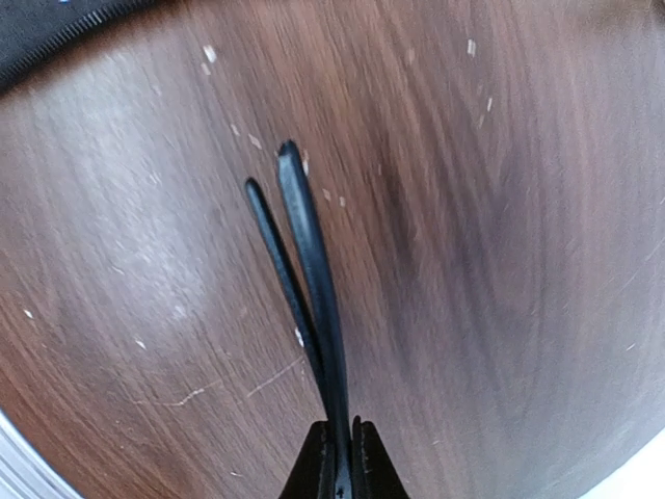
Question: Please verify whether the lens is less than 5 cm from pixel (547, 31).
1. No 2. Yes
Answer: 1

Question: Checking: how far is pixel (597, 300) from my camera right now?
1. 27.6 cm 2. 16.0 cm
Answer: 2

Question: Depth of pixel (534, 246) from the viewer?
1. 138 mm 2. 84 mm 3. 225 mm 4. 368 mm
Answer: 1

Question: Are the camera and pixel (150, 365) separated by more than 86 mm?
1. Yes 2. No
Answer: 1

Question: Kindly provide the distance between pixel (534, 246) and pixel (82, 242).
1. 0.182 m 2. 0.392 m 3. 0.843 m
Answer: 1

